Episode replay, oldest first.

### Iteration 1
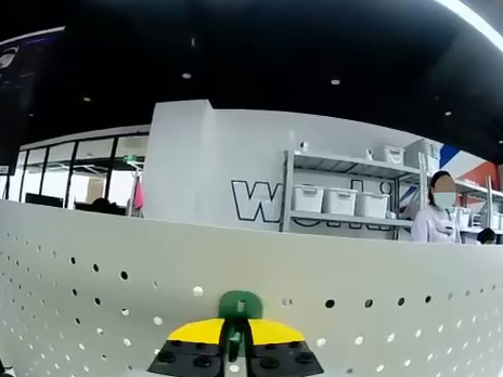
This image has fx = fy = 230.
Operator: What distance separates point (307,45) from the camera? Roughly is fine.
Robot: 183 cm.
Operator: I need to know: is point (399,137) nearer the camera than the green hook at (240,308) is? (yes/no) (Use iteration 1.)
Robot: No.
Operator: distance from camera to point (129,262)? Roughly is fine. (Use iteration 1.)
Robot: 12 cm.

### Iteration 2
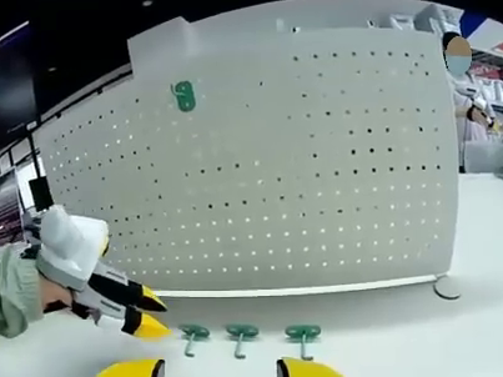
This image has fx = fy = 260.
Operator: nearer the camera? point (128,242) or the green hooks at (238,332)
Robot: The green hooks at (238,332).

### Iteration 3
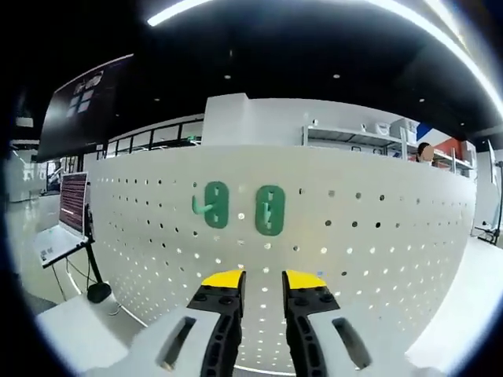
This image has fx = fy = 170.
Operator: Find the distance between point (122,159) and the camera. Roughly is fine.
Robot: 18 cm.
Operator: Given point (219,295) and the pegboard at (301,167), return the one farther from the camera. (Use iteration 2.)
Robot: Point (219,295).
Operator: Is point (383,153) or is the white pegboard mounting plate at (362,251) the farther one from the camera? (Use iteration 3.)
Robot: Point (383,153).
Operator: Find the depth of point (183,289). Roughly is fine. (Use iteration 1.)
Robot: 12 cm.
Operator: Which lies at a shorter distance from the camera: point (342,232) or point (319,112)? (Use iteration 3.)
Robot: Point (342,232).
